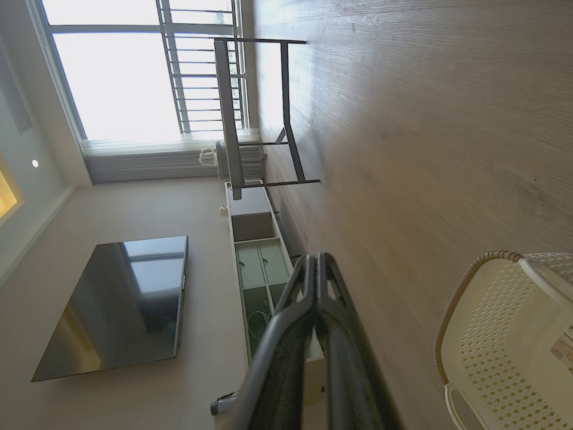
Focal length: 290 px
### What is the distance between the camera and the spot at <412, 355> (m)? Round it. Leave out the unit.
0.84

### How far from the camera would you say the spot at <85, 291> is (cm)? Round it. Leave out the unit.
189

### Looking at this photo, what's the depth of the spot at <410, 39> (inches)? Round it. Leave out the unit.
27

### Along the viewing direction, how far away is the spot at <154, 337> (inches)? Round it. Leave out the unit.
63

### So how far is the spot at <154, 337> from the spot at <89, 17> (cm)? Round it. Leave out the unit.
289

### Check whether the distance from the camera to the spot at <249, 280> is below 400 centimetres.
yes

